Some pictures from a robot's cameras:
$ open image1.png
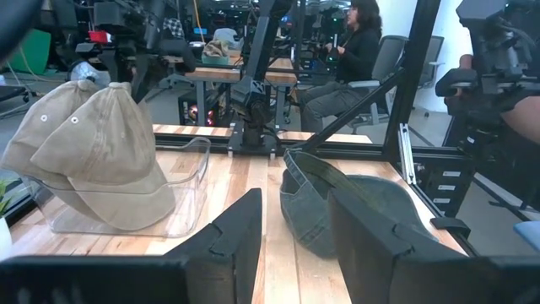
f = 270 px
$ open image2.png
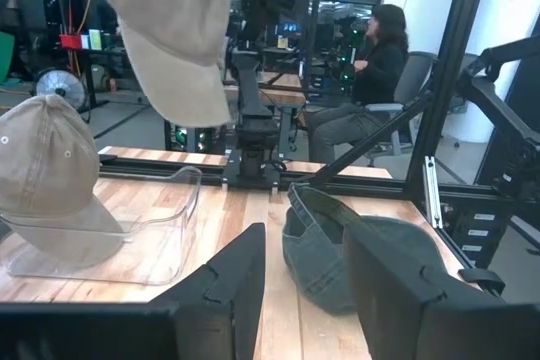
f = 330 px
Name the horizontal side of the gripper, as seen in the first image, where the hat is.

left

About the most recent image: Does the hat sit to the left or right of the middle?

left

